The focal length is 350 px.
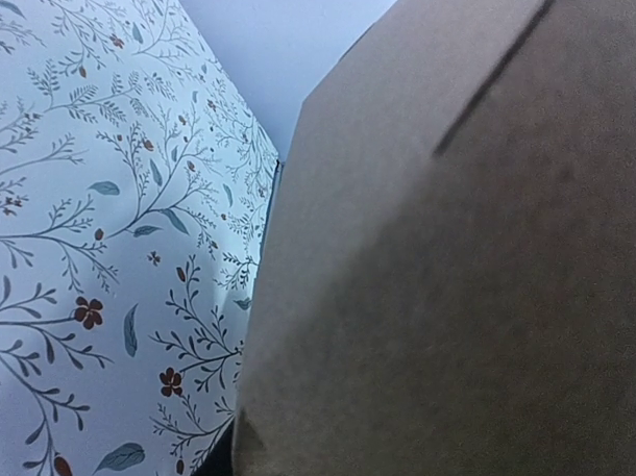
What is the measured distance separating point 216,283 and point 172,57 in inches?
10.74

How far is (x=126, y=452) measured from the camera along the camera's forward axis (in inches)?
5.16

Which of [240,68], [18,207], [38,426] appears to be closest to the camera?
[38,426]

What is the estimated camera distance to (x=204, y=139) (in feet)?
1.171

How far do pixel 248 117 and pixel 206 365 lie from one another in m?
0.418

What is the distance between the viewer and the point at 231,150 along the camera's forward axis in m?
0.415

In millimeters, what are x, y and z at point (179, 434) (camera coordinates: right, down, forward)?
(-76, 110, 167)

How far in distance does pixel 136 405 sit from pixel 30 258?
0.089m

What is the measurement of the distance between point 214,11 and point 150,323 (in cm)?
53.1

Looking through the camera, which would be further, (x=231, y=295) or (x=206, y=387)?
(x=231, y=295)

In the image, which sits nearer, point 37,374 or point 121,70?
point 37,374

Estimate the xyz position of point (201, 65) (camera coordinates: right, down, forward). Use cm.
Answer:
(-15.9, -23.7, 43.0)

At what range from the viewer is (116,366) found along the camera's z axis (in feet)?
0.498

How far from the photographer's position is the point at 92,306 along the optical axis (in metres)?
0.154

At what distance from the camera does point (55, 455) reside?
98 mm

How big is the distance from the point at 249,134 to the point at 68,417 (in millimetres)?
449

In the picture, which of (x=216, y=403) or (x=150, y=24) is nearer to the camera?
(x=216, y=403)

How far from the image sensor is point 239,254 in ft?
1.075

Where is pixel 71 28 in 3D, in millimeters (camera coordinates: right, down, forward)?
(-193, -163, 198)

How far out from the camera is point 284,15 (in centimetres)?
51.3

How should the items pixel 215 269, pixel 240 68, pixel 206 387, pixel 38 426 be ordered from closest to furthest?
1. pixel 38 426
2. pixel 206 387
3. pixel 215 269
4. pixel 240 68

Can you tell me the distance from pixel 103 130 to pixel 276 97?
440 millimetres

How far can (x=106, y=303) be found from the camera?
0.536 feet
